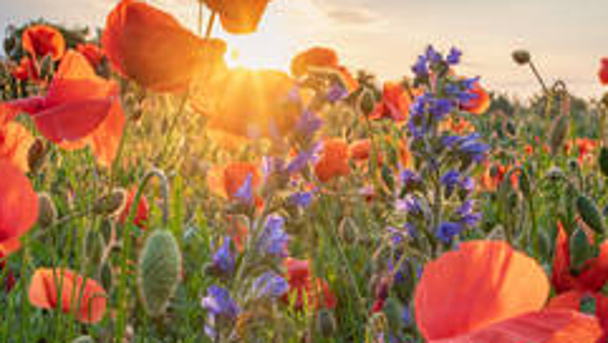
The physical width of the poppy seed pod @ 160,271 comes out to 13mm.
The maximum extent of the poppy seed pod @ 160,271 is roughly 26mm.
